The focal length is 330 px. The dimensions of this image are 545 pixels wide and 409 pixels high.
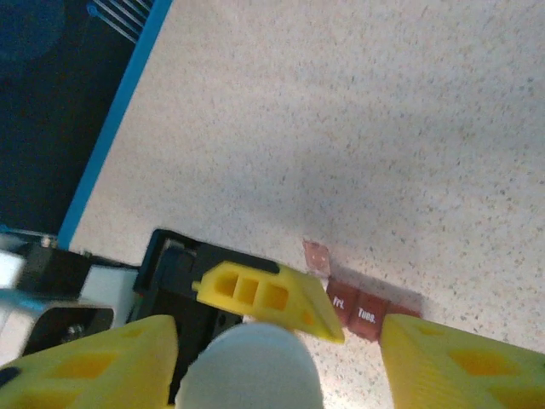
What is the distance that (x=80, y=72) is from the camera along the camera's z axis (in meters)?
0.616

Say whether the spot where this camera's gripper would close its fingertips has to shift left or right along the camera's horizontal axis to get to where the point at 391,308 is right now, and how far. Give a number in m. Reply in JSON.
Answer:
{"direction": "right", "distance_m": 0.103}

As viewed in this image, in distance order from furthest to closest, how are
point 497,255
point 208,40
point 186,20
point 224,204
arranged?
point 186,20 > point 208,40 > point 224,204 > point 497,255

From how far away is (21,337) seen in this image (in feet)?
0.319

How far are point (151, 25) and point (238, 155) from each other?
40.8 cm

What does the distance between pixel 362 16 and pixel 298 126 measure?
0.505 feet

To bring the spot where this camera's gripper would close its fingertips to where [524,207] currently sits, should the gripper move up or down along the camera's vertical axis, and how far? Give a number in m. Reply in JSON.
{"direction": "up", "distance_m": 0.035}

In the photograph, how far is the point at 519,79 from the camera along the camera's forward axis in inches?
11.80

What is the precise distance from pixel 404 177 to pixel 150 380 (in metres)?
0.311

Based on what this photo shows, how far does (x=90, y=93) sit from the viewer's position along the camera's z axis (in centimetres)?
64.1

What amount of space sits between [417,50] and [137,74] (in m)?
0.516

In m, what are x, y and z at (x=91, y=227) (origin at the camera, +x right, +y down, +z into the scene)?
(-0.328, 0.036, 0.596)

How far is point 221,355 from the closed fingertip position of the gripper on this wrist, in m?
0.018

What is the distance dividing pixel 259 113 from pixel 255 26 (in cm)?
15.1

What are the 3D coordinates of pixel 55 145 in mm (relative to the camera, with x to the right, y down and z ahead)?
(-409, -118, 620)

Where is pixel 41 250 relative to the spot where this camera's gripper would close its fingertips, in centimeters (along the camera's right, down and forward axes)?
(-8.3, -2.0, 2.3)

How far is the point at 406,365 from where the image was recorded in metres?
0.078

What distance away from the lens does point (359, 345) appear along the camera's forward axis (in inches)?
12.49

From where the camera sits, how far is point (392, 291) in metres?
0.313

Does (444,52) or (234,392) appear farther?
(444,52)

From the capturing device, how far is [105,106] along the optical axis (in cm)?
67.0

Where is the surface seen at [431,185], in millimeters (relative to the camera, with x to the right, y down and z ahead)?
(151, -22, 318)

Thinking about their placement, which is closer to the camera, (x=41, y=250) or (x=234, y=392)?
(x=234, y=392)

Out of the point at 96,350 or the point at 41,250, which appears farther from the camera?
the point at 41,250

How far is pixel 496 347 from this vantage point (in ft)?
0.230

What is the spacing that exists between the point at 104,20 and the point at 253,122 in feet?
1.352

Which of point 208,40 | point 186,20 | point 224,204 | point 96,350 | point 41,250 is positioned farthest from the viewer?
point 186,20
